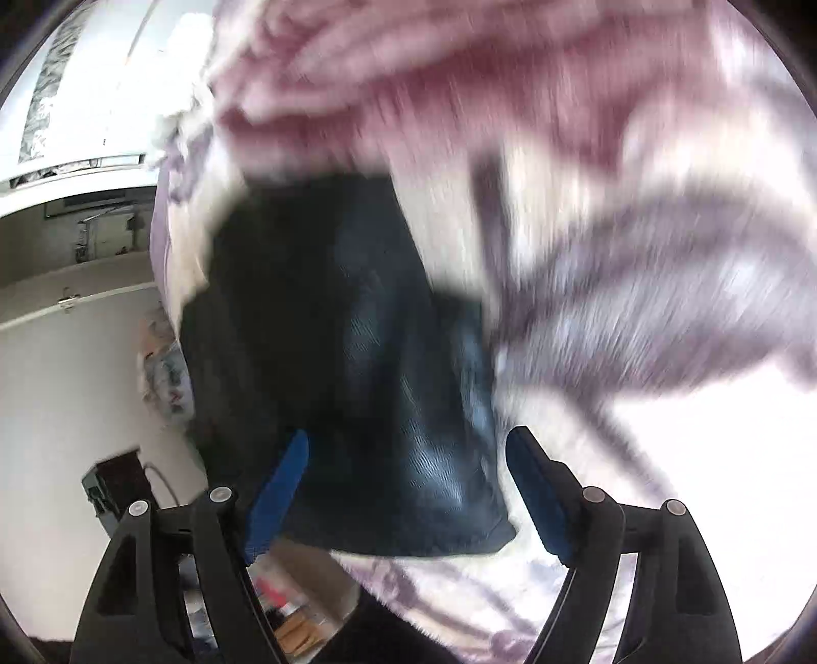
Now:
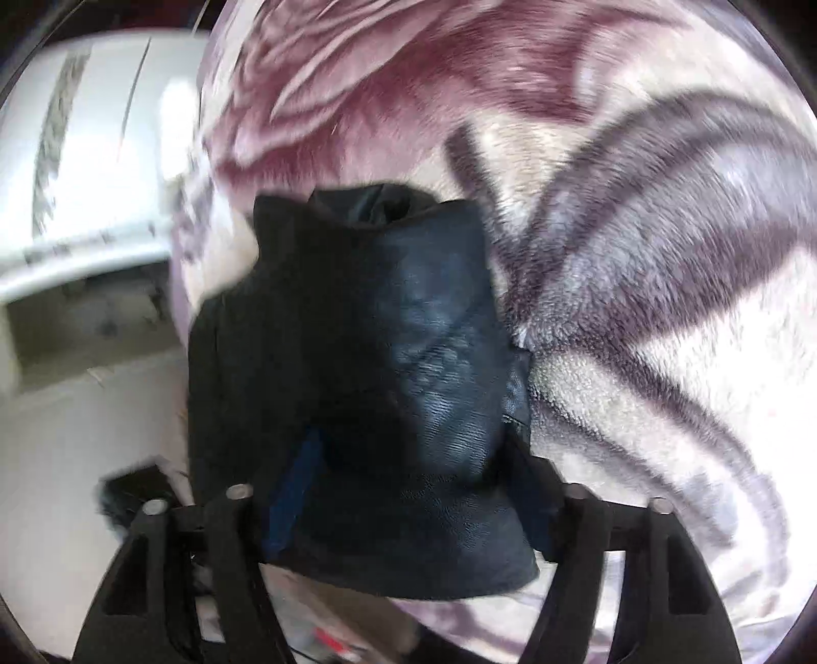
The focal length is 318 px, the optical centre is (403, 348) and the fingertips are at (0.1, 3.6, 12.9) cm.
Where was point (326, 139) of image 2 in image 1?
[346, 120]
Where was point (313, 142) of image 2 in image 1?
[332, 119]
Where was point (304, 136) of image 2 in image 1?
[323, 109]
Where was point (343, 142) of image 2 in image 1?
[365, 128]
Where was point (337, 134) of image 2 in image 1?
[360, 118]
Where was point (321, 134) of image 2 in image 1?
[343, 113]
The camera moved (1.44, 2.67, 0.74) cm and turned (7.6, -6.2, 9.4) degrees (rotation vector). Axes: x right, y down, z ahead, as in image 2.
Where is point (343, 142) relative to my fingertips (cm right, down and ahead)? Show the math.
Same point in image 1: (365, 128)
Lens distortion: large, but it mostly cancels out here
With the camera's turn undone = (365, 128) rotated by (-7.6, 6.2, -9.4) degrees = (372, 193)
Parallax in y = 193 − 142 = 51 px
Pixels from centre = 193 − 348 = -155 px
Depth = (focal length × move down − pixels from centre × move ahead) / parallax = (318 × 2.67 − (-155) × 0.74) / 51 = (849.06 − (-114.7)) / 51 = 963.76 / 51 = 18.9 cm
Right of the camera ≈ -4.3 cm
Down from the camera ≈ -14.7 cm
From the fingertips = (right, down, depth) − fingertips = (-4.3, -14.7, 18.9) − (0.1, 3.6, 12.9) = (-4.4, -18.3, 6.0) cm
Between the fingers? no
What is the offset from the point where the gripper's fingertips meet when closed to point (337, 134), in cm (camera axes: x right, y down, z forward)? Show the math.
Same point in image 1: (360, 118)
Lens distortion: large, but it mostly cancels out here
With the camera's turn undone = (360, 118) rotated by (-7.6, 6.2, -9.4) degrees = (366, 186)
Parallax in y = 186 − 134 = 52 px
Pixels from centre = 186 − 348 = -162 px
Depth = (focal length × move down − pixels from centre × move ahead) / parallax = (318 × 2.67 − (-162) × 0.74) / 52 = (849.06 − (-119.88)) / 52 = 968.94 / 52 = 18.6 cm
Right of the camera ≈ -4.7 cm
Down from the camera ≈ -15.3 cm
From the fingertips = (right, down, depth) − fingertips = (-4.7, -15.3, 18.6) − (0.1, 3.6, 12.9) = (-4.8, -18.9, 5.7) cm
Between the fingers? no
